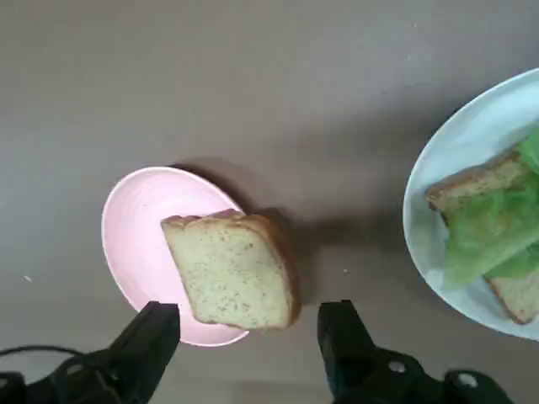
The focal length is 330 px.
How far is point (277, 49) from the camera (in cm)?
25.6
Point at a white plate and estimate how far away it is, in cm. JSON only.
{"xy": [455, 160], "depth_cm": 22.7}
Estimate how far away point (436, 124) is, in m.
0.23
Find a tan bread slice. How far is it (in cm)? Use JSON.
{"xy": [231, 269], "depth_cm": 28.5}
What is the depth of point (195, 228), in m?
0.29
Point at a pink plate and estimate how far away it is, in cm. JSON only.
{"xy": [130, 241], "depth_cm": 36.5}
